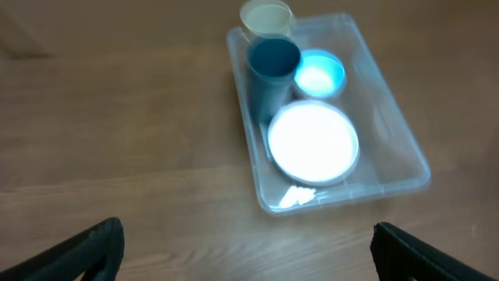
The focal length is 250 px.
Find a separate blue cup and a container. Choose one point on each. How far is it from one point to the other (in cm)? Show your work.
Separate blue cup: at (273, 53), depth ≈ 44.8 cm
Container: at (391, 172), depth ≈ 49.9 cm
Offset in the image plane ≈ 32.3 cm
Depth offset = 49.9 − 44.8 = 5.1 cm
Total distance = √(offset in the image plane² + depth offset²) = √(32.3² + 5.1²) = 32.7 cm
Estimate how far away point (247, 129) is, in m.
0.446
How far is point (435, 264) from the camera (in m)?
0.064
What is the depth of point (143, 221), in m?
0.494
